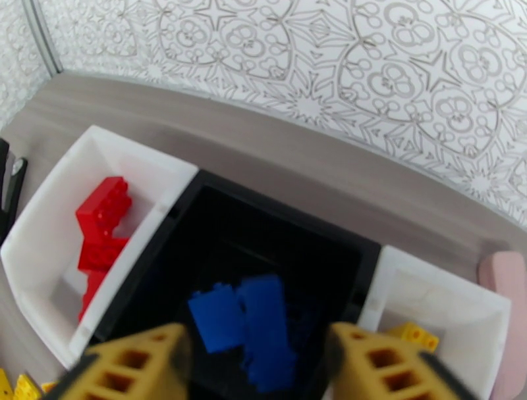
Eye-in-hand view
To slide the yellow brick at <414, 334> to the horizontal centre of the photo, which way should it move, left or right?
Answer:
Left
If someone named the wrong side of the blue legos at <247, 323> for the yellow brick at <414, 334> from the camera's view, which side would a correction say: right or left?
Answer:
Right
